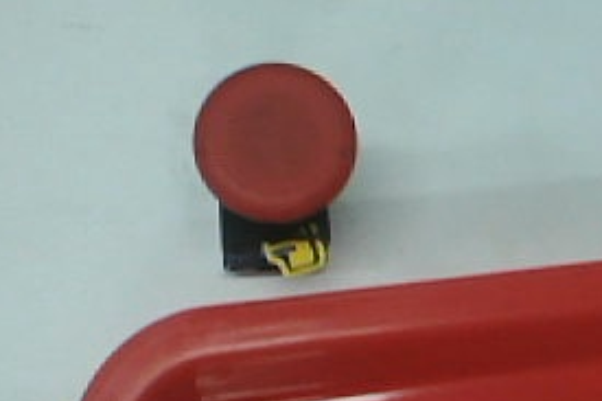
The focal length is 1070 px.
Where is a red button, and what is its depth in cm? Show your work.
Position in the image: (276, 141)
Edge pixels: (198, 169), (353, 169)
Apparent size = 353 - 198 = 155 px
True size ~ 3.6 cm
Depth = focal length * true size / apparent size = 1070 * 3.6 / 155 = 24.9 cm
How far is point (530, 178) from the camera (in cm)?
33.6
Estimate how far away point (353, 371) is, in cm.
30.0
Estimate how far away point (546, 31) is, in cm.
35.3
